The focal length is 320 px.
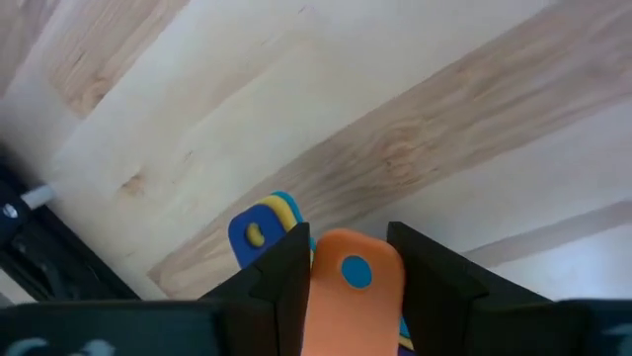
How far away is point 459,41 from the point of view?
0.364 feet

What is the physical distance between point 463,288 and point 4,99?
0.279 m

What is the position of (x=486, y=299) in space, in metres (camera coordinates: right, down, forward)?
(0.031, 0.022, 0.058)

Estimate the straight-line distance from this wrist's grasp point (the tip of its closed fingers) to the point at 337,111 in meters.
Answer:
0.055

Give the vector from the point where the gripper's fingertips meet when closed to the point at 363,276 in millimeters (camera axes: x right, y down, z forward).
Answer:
(3, 8, -18)

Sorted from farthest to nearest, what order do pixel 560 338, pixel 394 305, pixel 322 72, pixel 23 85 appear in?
pixel 23 85
pixel 322 72
pixel 394 305
pixel 560 338

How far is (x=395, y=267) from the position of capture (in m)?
0.087

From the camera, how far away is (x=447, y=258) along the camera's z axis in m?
0.077

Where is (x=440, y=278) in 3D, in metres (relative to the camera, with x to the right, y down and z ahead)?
(0.026, 0.021, 0.069)

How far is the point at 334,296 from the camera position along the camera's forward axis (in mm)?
93

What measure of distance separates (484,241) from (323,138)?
0.083 metres

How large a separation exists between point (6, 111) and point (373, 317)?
0.262 meters

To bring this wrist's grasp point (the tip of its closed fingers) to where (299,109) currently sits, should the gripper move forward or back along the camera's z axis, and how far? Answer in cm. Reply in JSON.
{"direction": "forward", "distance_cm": 3.2}

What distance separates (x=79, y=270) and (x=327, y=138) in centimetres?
21.4

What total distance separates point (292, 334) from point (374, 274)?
0.094 ft

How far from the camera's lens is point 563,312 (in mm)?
38

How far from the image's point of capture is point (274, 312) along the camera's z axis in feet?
0.185

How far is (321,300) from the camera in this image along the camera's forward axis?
9.3cm

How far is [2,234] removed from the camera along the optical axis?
0.213 meters

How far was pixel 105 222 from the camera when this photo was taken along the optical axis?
22.6 cm

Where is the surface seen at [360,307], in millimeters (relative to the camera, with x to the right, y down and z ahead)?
(12, 37, 93)

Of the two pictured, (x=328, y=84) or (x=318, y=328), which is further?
(x=328, y=84)

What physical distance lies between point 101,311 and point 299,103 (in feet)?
0.382

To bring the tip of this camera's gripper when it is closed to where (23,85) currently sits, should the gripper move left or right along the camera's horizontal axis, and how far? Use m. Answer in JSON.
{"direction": "left", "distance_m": 0.189}

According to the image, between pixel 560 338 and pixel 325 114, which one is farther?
pixel 325 114

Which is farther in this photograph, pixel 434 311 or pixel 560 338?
pixel 434 311

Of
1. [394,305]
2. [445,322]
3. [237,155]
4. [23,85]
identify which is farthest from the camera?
[23,85]
